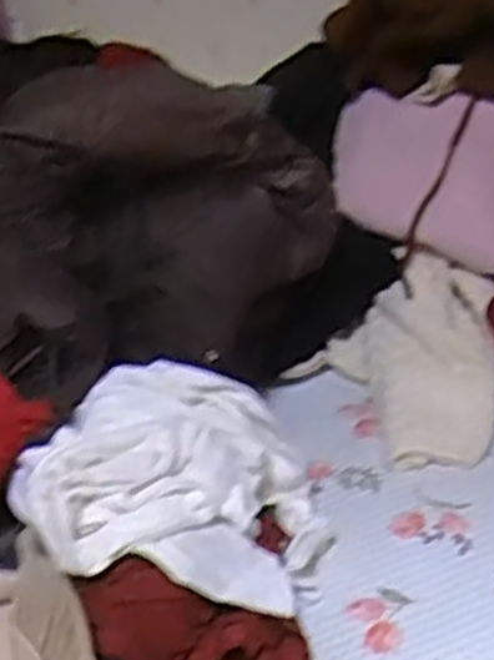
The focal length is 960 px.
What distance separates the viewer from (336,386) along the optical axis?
46.40 inches

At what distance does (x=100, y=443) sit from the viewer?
0.90 meters

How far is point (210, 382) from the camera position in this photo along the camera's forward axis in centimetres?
95.1

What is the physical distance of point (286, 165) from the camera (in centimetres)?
107.9

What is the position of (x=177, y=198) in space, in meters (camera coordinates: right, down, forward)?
(-0.069, -0.132, 1.052)

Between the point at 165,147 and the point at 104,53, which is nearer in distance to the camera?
the point at 165,147

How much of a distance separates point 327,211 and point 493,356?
0.25 metres

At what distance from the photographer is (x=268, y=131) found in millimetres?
1115

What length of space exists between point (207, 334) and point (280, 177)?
0.21m

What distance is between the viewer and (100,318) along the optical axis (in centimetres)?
101.1

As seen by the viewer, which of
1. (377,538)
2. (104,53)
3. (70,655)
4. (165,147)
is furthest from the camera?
(104,53)

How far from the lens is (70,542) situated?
80.6 centimetres

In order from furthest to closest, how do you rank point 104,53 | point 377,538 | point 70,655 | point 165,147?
point 104,53, point 165,147, point 377,538, point 70,655

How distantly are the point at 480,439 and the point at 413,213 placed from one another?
381 millimetres

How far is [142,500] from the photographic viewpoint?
32.75 inches

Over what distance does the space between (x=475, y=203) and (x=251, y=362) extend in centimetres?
34.9

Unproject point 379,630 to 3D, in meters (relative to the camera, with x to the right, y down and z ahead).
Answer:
(0.121, 0.274, 0.842)

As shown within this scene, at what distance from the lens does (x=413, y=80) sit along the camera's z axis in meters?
1.23

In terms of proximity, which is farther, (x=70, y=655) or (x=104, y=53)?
(x=104, y=53)

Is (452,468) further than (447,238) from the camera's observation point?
No

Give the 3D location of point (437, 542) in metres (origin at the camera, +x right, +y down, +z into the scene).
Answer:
(0.189, 0.210, 0.924)

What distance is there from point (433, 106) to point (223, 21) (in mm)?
806

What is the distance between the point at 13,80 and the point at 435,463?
1.987ft
